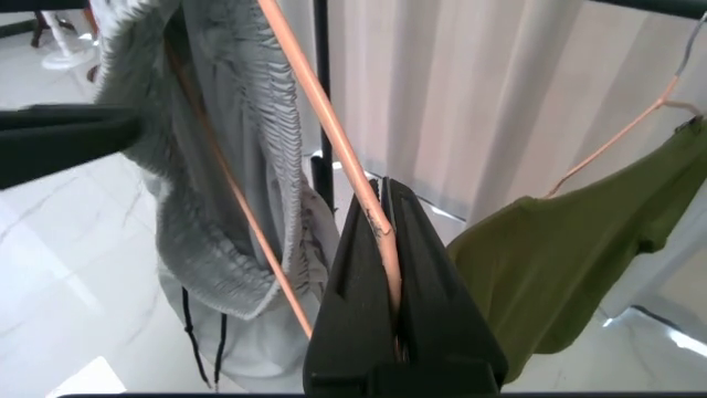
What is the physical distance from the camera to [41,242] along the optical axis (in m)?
1.514

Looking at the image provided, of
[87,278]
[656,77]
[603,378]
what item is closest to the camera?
[656,77]

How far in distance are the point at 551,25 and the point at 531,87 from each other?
7.17 inches

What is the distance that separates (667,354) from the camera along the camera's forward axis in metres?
1.152

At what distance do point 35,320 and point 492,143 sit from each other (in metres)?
1.740

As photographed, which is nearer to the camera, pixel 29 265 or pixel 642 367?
pixel 642 367

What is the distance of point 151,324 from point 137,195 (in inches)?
30.98

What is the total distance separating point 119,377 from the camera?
3.669 feet

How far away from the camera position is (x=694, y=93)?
2.772 feet

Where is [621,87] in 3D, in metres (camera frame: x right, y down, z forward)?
(0.732, -0.297, 0.935)

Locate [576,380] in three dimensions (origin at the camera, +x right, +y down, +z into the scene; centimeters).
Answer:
(72.1, 57.5, 110.4)

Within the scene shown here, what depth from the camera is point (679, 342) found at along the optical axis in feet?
3.854

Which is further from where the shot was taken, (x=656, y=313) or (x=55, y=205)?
(x=55, y=205)

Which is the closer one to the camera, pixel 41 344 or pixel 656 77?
pixel 656 77

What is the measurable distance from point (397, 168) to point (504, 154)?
19.24 inches

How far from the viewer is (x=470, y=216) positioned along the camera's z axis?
1.510 metres

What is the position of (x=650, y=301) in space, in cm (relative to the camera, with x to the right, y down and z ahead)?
(104.4, 35.4, 120.4)

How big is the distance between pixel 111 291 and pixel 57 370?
302 millimetres

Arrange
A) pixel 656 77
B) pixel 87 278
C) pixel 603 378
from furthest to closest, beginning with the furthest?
pixel 87 278, pixel 603 378, pixel 656 77

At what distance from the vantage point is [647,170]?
0.397 meters

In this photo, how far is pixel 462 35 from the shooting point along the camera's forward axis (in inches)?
45.11

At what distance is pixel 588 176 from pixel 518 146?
23.1cm

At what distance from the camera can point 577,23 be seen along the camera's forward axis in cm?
92.9
